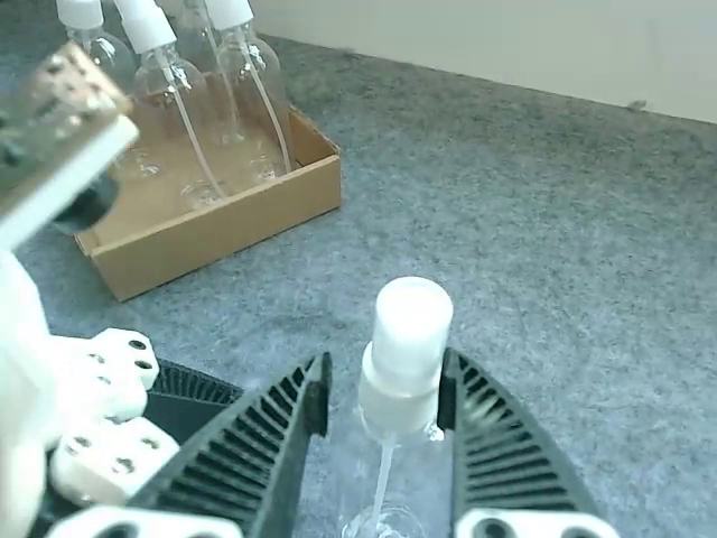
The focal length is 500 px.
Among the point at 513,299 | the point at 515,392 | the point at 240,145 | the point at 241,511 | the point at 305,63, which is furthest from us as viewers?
the point at 305,63

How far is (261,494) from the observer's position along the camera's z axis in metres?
0.081

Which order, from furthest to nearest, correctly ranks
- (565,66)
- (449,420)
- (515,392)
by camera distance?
(565,66), (515,392), (449,420)

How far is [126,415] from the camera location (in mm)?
123

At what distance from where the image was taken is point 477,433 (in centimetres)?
9.5

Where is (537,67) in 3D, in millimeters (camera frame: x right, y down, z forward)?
(141, -171, 430)

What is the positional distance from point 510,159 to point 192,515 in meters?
0.348

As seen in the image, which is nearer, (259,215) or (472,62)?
(259,215)

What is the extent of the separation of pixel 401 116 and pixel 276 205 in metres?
0.164

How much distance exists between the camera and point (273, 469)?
0.283 feet

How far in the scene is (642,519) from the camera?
21.1 cm

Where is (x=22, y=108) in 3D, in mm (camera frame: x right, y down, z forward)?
(-62, -29, 90)

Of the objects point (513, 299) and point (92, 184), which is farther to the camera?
point (513, 299)

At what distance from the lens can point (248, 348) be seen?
0.883 feet

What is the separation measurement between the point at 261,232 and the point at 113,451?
21.8cm

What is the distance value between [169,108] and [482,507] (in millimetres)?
275

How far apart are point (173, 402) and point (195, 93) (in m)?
0.196

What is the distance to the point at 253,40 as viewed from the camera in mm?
292

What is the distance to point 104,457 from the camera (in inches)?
4.05

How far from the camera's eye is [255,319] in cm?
28.1

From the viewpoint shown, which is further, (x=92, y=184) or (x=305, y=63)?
(x=305, y=63)

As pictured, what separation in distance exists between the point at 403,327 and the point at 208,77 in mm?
258

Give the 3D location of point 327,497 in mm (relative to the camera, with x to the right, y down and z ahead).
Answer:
(-19, 98, 219)
